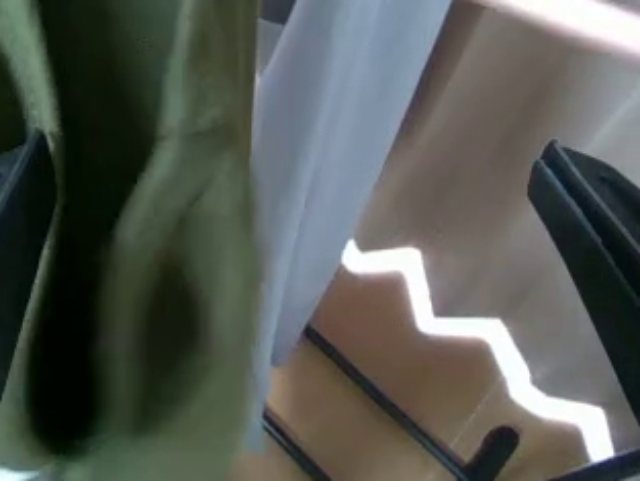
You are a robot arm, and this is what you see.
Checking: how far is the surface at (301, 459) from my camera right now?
104.8cm
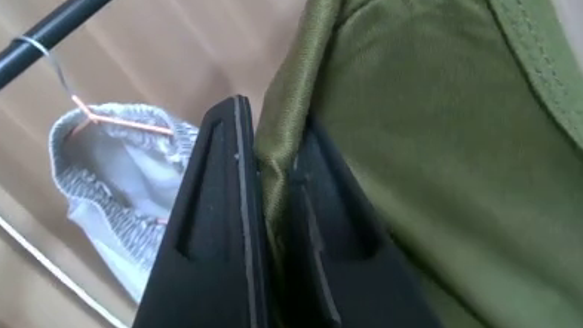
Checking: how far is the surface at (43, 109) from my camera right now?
49.9cm
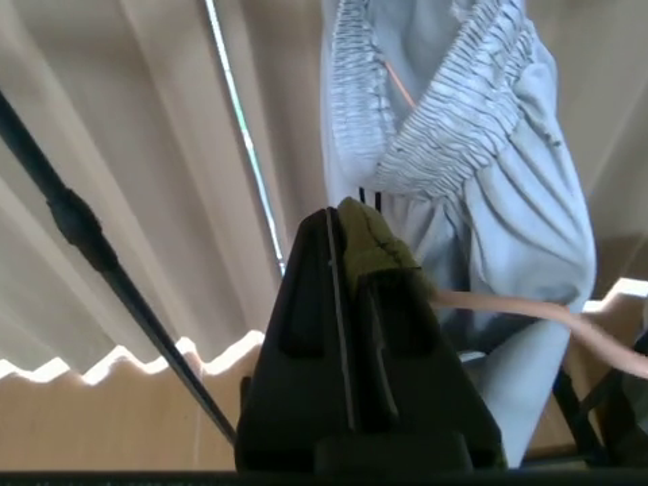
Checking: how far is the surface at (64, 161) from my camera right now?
65.4cm
